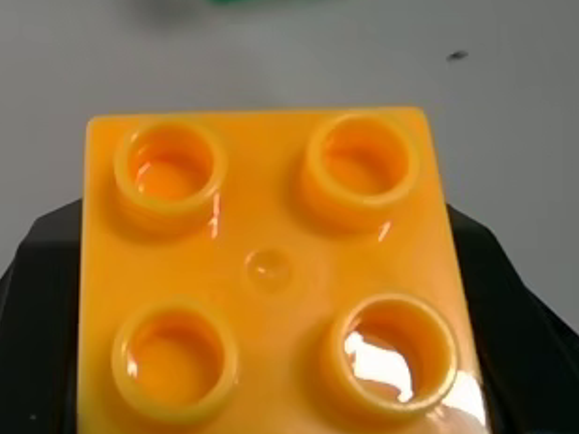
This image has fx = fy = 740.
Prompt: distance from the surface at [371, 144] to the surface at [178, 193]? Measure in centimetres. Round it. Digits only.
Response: 2

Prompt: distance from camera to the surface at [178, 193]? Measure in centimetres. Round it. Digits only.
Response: 7

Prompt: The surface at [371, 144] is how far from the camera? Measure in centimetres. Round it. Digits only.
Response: 7

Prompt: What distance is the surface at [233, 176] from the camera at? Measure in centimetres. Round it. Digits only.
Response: 7

